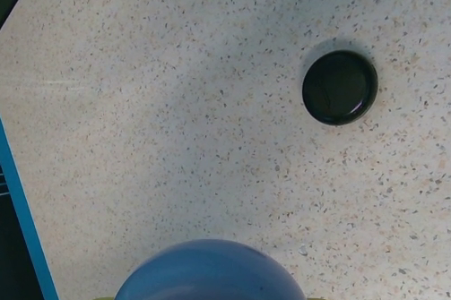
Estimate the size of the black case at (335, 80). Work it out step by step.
Physical size: about 4.8 cm
Edges: (323, 55), (355, 119)
Size in pixels = sqrt((355 - 323)^2 + (119 - 55)^2) = 72 px
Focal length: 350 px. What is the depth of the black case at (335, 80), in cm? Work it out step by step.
Depth = focal length * physical size / size in pixels = 350 * 4.8 / 72 = 23.3 cm
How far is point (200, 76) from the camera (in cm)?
32.0
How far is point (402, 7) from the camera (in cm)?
21.6
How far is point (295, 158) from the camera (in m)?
0.28
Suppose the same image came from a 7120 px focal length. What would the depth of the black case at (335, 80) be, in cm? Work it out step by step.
Depth = focal length * physical size / size in pixels = 7120 * 4.8 / 72 = 474.7 cm
